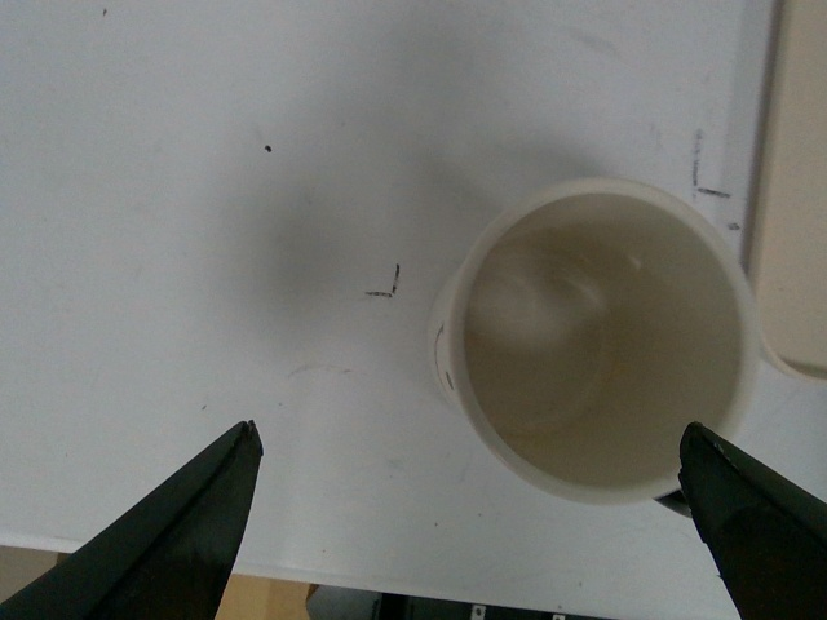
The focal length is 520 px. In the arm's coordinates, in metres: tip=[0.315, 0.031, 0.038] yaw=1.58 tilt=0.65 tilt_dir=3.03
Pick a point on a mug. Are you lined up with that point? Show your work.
Mug: at (595, 336)
Where the gripper would land if lowered straight down: (401, 400)
Error right in the picture ≈ 0.085 m
Error up in the picture ≈ 0.030 m
Picture right, in the arm's axes = (cos(yaw), sin(yaw)) = (cos(1.58), sin(1.58)) = (-0.009, 1.000)
Picture up, in the arm's axes = (-sin(yaw), cos(yaw)) = (-1.000, -0.009)
Move = error right × picture right + error up × picture up = 0.085 × (-0.009, 1.000) + 0.030 × (-1.000, -0.009) = (-0.031, 0.085) m
Target = tip + move = (0.315, 0.031) + (-0.031, 0.085) = (0.284, 0.116) m
Length of the move = √((-0.031)² + 0.085²) = 0.090 m
Lined up (within 0.02 m)? 0.090 ≥ 0.02, so no
